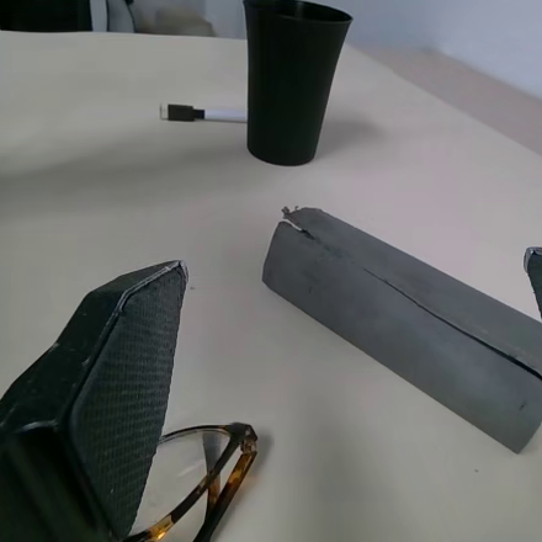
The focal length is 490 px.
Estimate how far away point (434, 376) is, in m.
0.221
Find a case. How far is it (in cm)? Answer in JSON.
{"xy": [413, 322], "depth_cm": 22.3}
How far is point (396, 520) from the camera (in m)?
0.172
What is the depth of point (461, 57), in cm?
82.1
